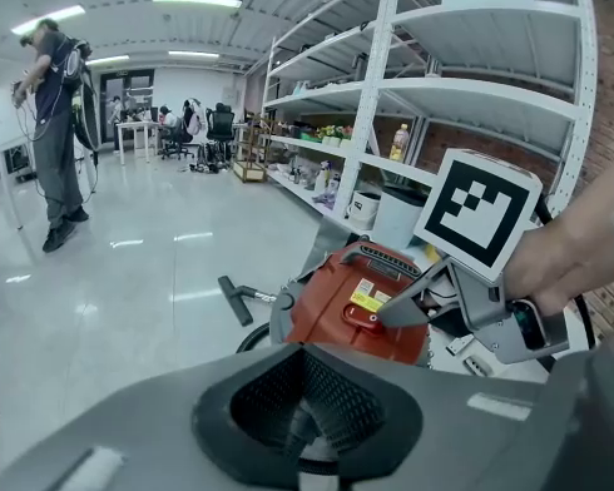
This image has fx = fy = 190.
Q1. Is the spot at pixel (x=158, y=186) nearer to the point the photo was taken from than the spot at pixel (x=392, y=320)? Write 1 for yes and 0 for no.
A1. 0

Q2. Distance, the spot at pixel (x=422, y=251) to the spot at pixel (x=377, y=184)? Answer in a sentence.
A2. Measured point to point, the spot at pixel (x=422, y=251) and the spot at pixel (x=377, y=184) are 2.9 feet apart.

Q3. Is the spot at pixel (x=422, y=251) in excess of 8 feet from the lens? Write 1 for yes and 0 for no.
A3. 0

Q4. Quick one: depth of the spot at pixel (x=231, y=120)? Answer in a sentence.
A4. Along the camera's viewing axis, the spot at pixel (x=231, y=120) is 12.4 feet out.

